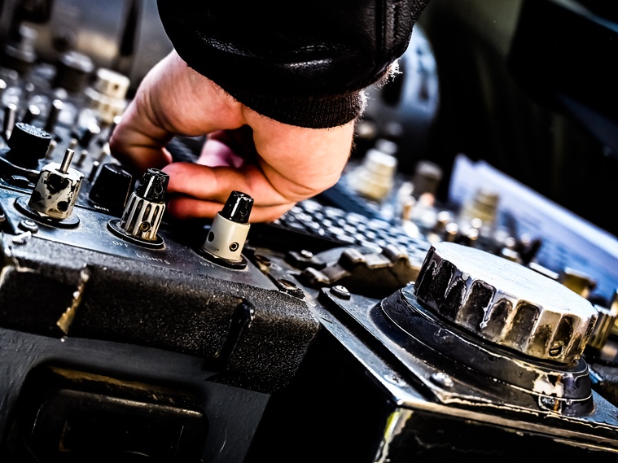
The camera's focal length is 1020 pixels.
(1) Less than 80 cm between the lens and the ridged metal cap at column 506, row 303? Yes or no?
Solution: Yes
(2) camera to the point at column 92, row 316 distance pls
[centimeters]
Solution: From where the picture was taken, the point at column 92, row 316 is about 33.6 cm away.
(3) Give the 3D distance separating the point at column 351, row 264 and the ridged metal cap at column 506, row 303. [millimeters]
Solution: Taking depth into account, the point at column 351, row 264 and the ridged metal cap at column 506, row 303 are 78 mm apart.
